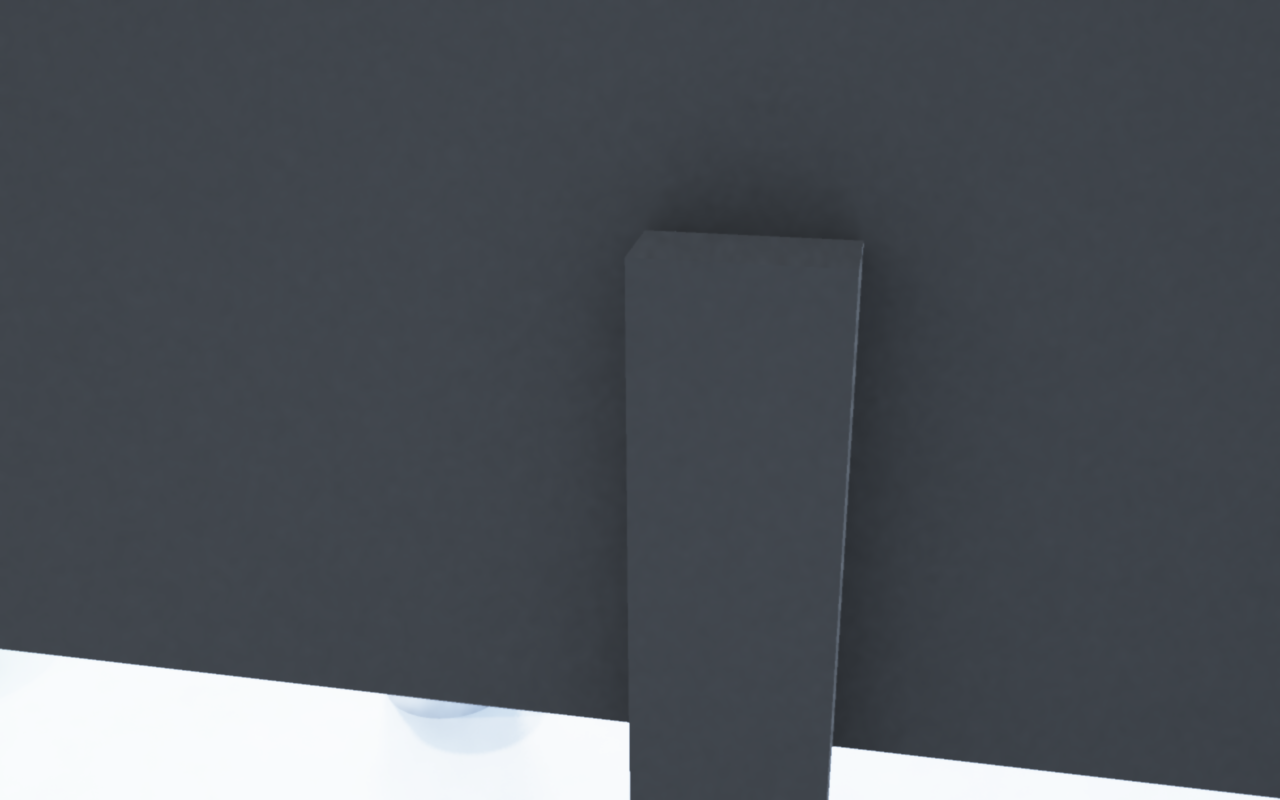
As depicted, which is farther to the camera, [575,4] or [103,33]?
[103,33]

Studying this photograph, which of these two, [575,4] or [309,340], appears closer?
[575,4]

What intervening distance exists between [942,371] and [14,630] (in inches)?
12.09

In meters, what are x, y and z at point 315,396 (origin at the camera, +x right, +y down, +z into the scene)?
(-0.092, -0.001, 0.375)

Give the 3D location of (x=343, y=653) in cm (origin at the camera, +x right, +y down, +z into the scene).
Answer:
(-9.1, 7.8, 40.8)

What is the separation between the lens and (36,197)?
0.37 metres

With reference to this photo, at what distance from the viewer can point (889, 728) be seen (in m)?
0.38

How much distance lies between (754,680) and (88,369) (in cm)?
21.2

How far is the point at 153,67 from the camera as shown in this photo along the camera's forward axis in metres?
0.35

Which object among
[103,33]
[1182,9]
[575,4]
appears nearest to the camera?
[1182,9]

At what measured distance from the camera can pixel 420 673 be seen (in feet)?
1.33

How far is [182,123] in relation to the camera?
352 mm

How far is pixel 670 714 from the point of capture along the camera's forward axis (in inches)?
14.19

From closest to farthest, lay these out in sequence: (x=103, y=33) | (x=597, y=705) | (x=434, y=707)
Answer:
(x=103, y=33), (x=597, y=705), (x=434, y=707)

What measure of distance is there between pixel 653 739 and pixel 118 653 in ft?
0.60

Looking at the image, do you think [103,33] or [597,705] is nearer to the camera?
[103,33]

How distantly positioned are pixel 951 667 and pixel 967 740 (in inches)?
0.97

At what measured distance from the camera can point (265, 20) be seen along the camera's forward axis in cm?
33.7

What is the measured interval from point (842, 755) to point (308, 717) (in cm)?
24.5

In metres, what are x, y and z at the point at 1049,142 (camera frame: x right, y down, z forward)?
(0.096, -0.060, 0.311)

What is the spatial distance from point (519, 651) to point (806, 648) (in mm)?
95

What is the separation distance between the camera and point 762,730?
35.7 cm

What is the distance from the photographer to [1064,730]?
1.210 ft
